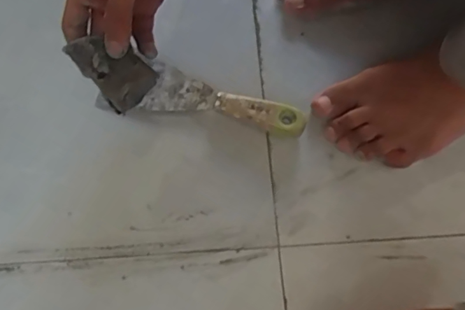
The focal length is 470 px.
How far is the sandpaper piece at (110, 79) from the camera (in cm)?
39.0
